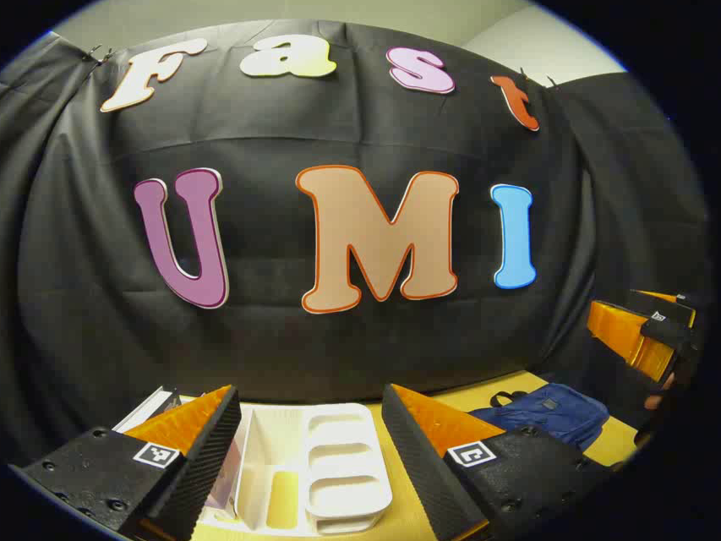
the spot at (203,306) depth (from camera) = 49.1 cm.
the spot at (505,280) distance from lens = 63.9 cm.
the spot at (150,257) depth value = 46.6 cm.
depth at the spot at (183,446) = 5.8 cm.
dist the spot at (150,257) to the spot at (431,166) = 66.1 cm.
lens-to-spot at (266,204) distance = 49.0 cm.
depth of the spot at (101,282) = 42.1 cm.
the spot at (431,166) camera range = 53.3 cm.
